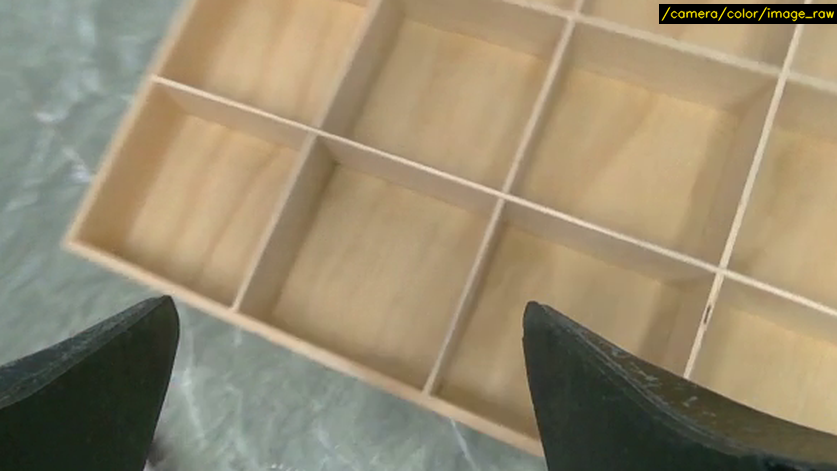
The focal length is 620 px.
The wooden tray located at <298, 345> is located 6.9 inches from the end effector's fingertips.
